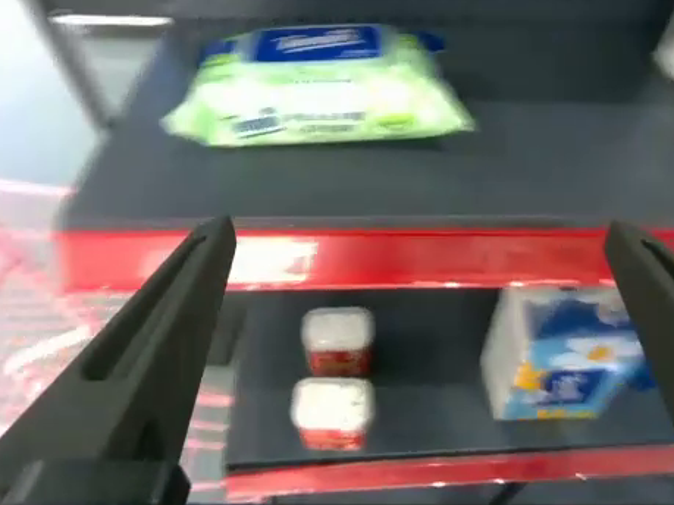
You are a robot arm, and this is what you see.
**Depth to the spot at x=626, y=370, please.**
About 50.2 centimeters

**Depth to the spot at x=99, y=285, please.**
About 31.0 centimeters

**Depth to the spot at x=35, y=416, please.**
About 7.5 centimeters

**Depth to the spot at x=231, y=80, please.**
About 31.1 centimeters

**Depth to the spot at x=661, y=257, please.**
About 9.8 centimeters

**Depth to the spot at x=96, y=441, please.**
About 7.0 centimeters

